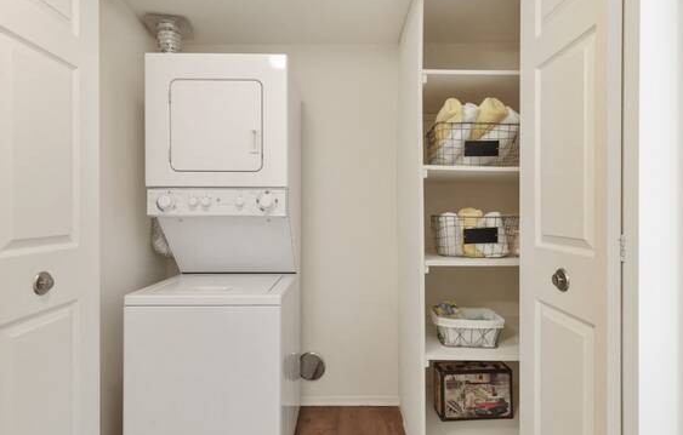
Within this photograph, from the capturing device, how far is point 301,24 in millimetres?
2385

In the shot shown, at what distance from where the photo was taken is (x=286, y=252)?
2.33m

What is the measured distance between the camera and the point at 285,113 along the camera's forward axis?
2067 mm

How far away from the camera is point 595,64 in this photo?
110 cm

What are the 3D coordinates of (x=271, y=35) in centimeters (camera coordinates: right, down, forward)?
(-40, -104, 253)

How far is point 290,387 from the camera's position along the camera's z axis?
2.04 metres

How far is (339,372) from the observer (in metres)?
2.63

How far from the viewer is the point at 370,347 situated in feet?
8.62

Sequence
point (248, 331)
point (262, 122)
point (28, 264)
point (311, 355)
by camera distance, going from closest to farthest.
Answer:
1. point (28, 264)
2. point (248, 331)
3. point (262, 122)
4. point (311, 355)

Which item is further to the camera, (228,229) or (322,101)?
(322,101)

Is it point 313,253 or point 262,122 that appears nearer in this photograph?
point 262,122

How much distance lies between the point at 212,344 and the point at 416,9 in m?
1.68

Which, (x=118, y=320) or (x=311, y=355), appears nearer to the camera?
(x=118, y=320)

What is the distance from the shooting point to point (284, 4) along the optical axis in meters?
2.17

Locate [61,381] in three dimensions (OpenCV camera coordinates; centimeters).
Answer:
(-84, 49, 131)

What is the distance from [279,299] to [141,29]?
1.67 m

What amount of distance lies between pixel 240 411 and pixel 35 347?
795 millimetres

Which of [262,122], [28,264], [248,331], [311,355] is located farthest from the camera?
[311,355]

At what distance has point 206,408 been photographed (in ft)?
5.65

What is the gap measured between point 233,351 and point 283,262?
2.34 ft

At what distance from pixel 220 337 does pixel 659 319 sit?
1439 mm

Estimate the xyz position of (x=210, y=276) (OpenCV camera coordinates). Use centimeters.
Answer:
(-69, 31, 232)

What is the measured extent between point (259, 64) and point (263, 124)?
0.28m
